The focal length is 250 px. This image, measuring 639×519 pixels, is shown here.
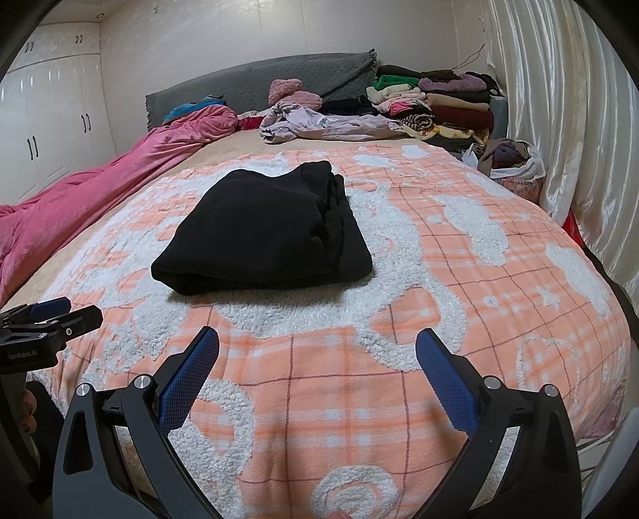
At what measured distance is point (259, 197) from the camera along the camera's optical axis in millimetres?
254

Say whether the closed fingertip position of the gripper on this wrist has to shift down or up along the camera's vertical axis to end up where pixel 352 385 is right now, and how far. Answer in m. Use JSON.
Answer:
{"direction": "down", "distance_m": 0.049}

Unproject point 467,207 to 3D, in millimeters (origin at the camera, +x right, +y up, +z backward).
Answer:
(232, 85, -322)

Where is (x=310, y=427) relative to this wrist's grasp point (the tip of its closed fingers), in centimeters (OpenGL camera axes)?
(-0.6, -7.2, -0.6)

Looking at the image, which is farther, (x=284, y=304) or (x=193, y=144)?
(x=193, y=144)

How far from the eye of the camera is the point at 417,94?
1306 millimetres

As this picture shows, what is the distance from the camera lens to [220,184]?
0.33 m

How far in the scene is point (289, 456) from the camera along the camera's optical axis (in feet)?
0.40

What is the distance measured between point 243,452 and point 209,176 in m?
0.63

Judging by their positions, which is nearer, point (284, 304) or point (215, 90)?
point (284, 304)

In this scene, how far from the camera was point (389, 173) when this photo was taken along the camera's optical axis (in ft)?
1.50

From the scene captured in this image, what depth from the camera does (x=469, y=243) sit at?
0.842 feet

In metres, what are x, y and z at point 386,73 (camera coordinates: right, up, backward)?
(0.505, 1.388, -1.351)

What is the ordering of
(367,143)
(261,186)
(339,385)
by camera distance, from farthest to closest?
(367,143)
(261,186)
(339,385)

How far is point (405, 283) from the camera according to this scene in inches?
8.31

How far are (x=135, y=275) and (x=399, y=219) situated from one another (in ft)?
1.20

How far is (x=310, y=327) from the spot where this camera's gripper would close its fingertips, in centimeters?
6.5

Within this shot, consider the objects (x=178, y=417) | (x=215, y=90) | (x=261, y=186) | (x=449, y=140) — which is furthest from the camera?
(x=215, y=90)

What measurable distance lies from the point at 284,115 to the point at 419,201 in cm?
97.8

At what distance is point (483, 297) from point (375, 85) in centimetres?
201.5

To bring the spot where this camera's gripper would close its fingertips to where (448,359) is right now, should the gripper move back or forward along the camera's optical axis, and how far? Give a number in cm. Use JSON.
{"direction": "back", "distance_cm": 5.0}

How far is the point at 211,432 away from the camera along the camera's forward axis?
130 millimetres

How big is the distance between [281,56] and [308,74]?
0.38m

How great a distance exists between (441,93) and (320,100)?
0.88m

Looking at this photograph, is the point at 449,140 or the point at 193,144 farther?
the point at 449,140

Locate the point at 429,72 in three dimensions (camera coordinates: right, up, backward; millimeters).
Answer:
(860, 1468, -1315)

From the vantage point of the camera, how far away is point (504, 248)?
9.78 inches
